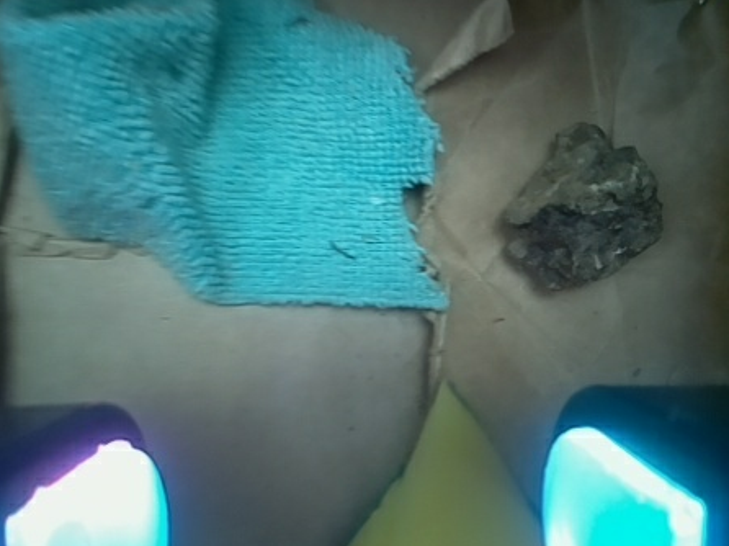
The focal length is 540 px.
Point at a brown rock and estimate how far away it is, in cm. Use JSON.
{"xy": [584, 206], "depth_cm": 11.8}
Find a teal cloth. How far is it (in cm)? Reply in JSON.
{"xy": [216, 128], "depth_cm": 13.1}
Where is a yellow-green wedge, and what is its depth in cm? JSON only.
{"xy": [435, 545], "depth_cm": 10.3}
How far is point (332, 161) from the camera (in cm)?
13.2
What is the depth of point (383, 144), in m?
0.13
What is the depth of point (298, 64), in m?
0.13
